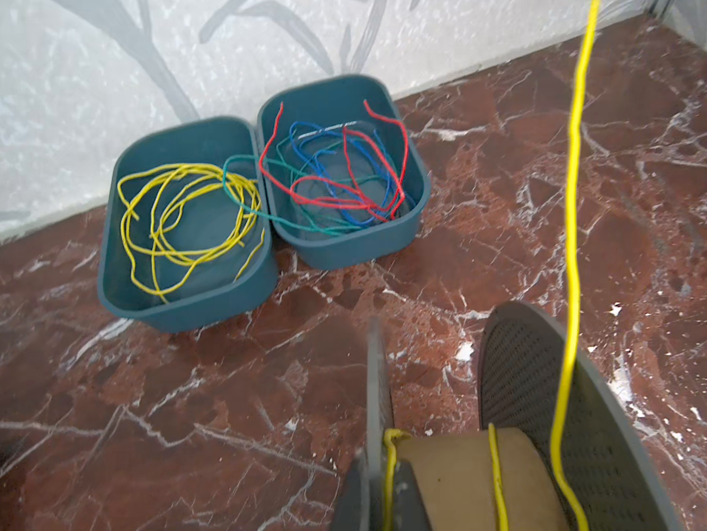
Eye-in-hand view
In the depth comparison of the point at (538, 293) and the point at (208, 221), the closer one is the point at (538, 293).
Out of the point at (124, 6) and the point at (454, 389), the one further from the camera is the point at (124, 6).
Seen from the camera, of the point at (586, 145) and the point at (581, 9) the further one is the point at (581, 9).
The point at (405, 209) sits four hundred twenty-eight millimetres from the camera.
A straight line from the point at (454, 389) to the point at (208, 221) would be three hundred forty-five millimetres long.
A string stretched from the point at (538, 293) to the point at (124, 6) would measure five hundred twenty-one millimetres.
